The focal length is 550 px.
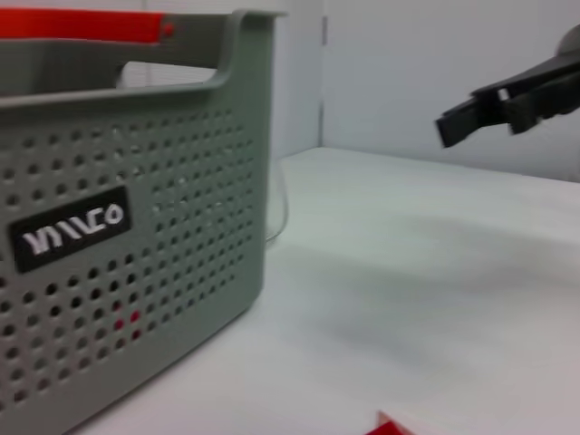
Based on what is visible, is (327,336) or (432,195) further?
(432,195)

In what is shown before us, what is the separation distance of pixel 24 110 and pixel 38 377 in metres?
0.112

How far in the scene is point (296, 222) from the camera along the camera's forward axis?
0.568 meters

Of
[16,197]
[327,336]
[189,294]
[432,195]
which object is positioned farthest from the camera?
[432,195]

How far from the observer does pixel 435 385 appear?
31.2 centimetres

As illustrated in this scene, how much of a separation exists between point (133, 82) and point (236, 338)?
33.8 centimetres

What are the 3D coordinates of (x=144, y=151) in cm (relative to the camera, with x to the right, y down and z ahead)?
(-6.5, -3.2, 25.9)

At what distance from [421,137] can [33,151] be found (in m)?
0.724

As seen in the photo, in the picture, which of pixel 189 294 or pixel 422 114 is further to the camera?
pixel 422 114

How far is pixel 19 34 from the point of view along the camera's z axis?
17.55 inches

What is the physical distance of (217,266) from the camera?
32.9cm

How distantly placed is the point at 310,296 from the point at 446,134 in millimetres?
151

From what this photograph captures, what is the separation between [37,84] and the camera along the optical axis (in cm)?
46.2

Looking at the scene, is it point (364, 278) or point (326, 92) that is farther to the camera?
point (326, 92)

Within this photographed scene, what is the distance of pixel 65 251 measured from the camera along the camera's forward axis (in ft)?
0.765

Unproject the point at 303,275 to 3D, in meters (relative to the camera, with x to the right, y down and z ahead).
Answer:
(0.015, 0.044, 0.445)

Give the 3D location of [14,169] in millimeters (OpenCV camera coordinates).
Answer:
(-100, -19, 208)

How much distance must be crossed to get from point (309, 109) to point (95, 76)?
1.582ft

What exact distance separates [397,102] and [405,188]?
21.4cm

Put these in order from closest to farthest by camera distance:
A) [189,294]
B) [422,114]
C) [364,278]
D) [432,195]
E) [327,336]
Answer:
[189,294] < [327,336] < [364,278] < [432,195] < [422,114]

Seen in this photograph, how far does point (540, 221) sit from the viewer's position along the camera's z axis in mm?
589

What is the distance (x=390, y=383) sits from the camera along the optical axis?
0.312 m

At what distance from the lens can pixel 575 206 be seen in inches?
25.49
